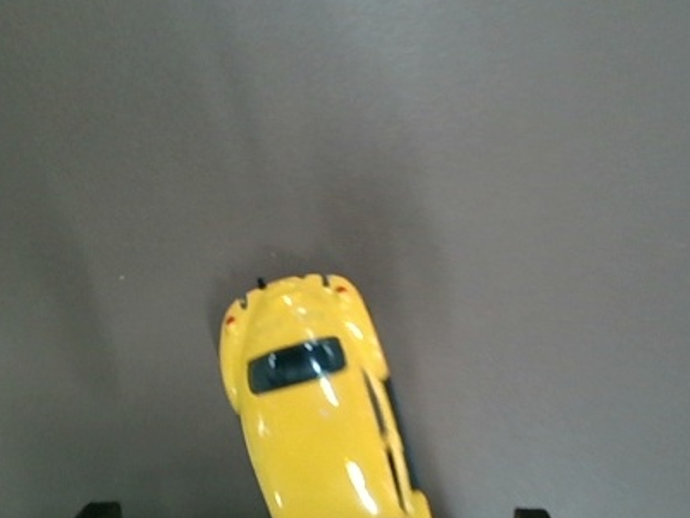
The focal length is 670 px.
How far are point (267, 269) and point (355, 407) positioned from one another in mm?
53

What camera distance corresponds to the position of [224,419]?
0.208 m

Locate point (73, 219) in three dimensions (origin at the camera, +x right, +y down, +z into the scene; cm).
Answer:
(-8.2, -1.2, 20.2)

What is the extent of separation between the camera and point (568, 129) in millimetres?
202

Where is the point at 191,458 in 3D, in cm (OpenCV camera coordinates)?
(-4.8, 6.3, 20.9)

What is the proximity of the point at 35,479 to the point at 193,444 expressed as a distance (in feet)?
0.167

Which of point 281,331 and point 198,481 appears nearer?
point 281,331

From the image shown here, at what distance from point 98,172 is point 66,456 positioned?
8.9cm

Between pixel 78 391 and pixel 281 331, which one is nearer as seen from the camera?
pixel 281 331

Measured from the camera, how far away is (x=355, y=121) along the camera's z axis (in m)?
0.201

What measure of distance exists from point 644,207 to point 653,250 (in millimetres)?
14

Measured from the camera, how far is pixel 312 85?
200 millimetres

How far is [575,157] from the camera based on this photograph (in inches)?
8.00

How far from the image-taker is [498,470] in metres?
0.211

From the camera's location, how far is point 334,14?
0.199 meters

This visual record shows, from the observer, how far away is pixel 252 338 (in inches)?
7.23

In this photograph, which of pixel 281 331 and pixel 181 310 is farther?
pixel 181 310
